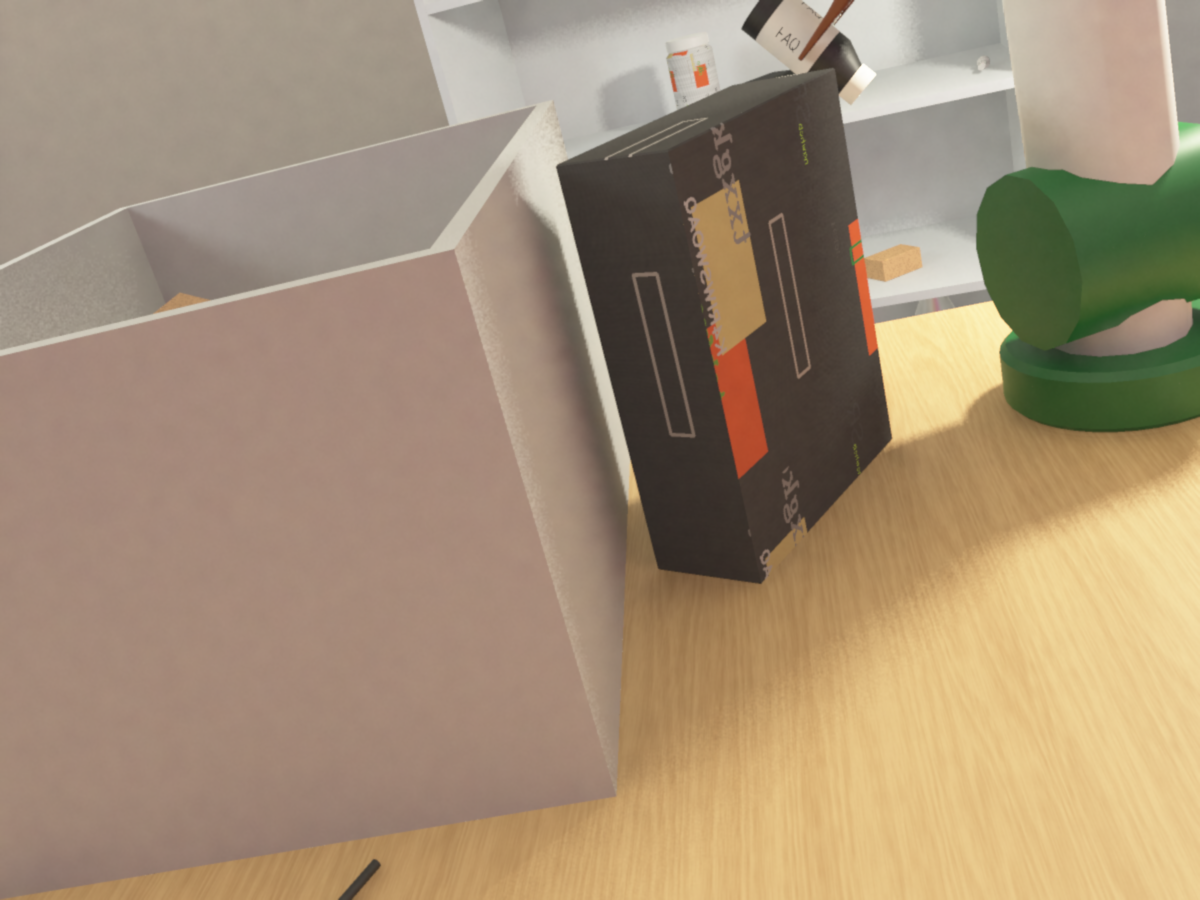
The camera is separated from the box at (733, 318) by 0.524 meters.
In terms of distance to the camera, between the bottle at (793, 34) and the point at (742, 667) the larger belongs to the bottle at (793, 34).
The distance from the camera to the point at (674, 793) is 0.436 meters.
